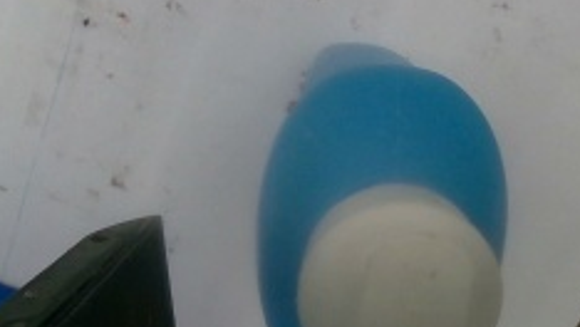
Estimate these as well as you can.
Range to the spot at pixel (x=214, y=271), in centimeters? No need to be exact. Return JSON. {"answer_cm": 28}
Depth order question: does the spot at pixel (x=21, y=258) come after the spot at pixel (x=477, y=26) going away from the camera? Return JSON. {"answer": true}
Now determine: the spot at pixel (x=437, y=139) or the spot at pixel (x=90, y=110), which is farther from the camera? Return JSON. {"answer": "spot at pixel (x=90, y=110)"}
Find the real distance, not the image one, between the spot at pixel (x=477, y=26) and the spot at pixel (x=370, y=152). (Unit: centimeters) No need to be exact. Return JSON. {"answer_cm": 18}
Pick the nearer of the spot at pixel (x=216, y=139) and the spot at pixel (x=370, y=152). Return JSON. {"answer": "spot at pixel (x=370, y=152)"}
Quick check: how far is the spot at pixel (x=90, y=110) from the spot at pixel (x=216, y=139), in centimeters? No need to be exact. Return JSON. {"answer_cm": 6}
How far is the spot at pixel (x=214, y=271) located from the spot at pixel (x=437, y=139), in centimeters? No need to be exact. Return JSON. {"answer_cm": 21}
